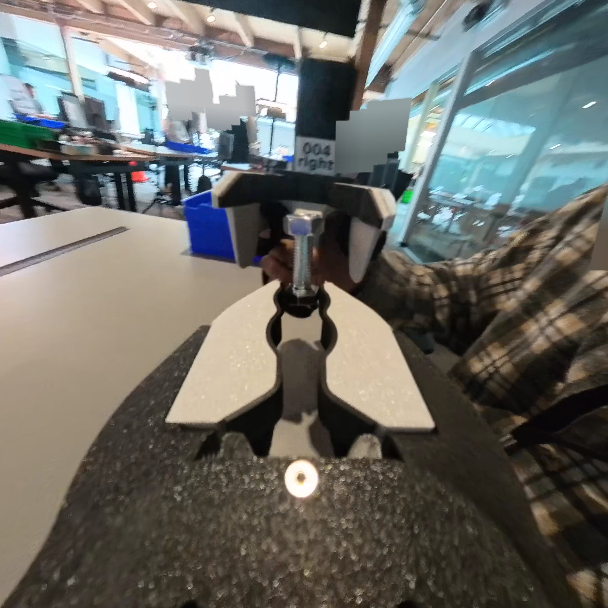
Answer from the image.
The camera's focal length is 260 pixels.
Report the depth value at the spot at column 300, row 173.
188 mm
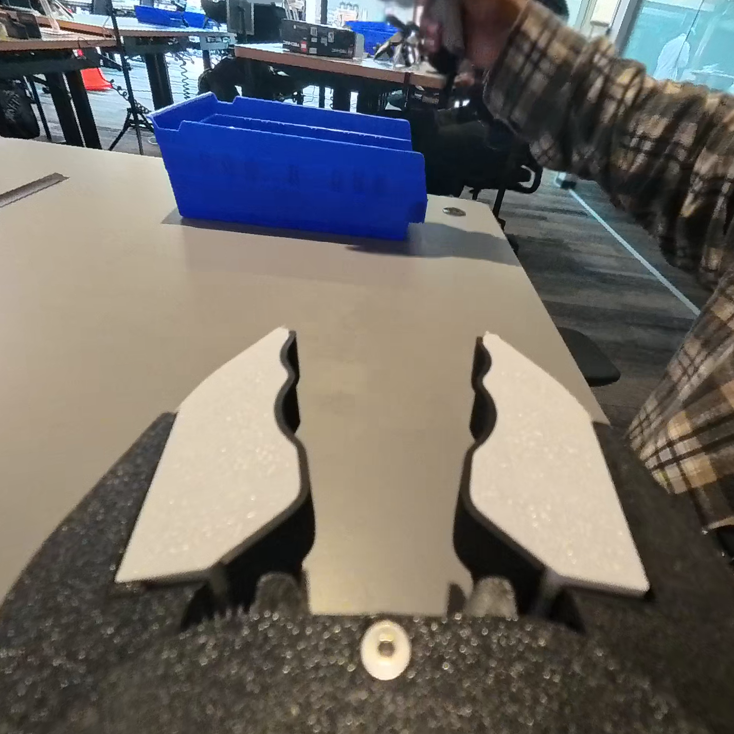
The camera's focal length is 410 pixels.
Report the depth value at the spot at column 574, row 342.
480 mm
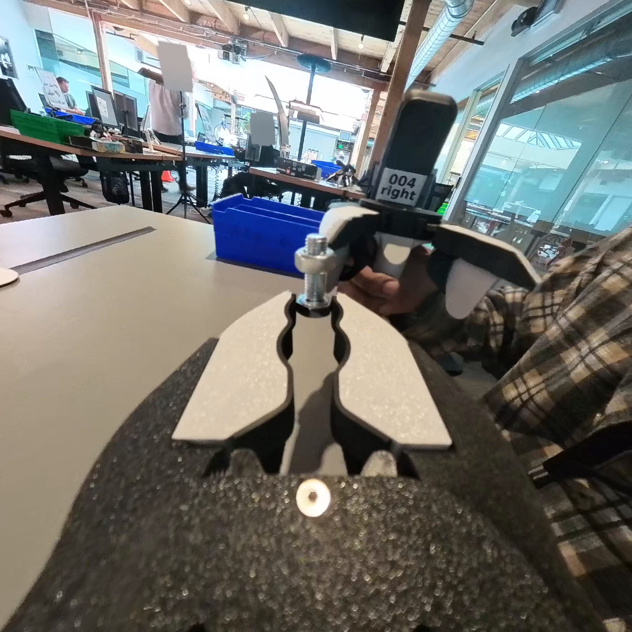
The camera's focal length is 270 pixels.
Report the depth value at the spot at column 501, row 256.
151 mm
